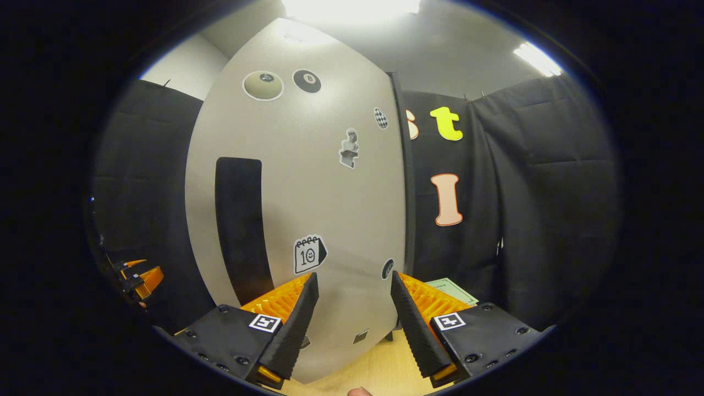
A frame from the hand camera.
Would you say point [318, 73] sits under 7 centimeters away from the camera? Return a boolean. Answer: false
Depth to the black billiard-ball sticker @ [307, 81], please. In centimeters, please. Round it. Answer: 13
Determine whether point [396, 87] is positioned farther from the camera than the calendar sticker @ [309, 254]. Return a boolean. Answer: true
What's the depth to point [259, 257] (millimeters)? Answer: 105
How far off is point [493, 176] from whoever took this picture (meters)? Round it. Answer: 0.73
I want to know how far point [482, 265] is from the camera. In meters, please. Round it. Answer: 0.76
